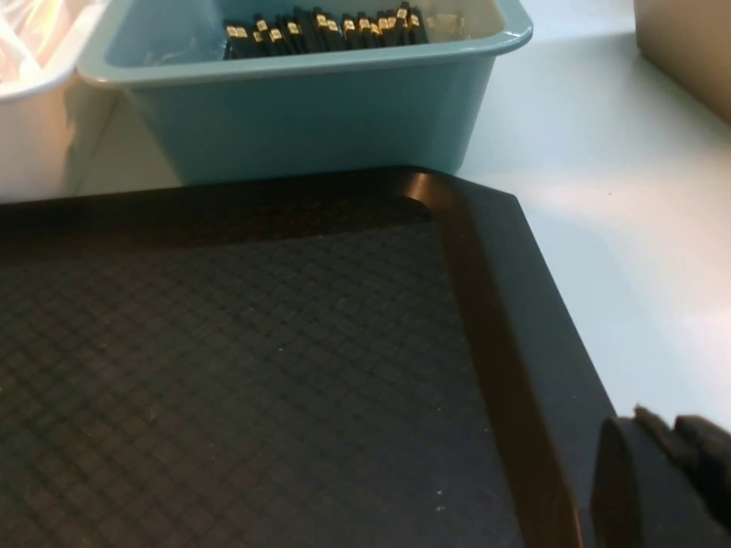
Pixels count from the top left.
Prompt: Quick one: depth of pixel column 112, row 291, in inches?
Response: 13.6

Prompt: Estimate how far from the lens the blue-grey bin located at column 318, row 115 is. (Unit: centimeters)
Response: 35.9

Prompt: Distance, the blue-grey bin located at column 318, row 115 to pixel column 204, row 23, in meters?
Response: 0.219

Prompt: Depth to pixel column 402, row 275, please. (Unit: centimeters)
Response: 33.8

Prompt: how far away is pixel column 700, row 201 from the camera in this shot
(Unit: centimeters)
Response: 37.0

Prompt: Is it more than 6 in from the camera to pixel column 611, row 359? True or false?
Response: true

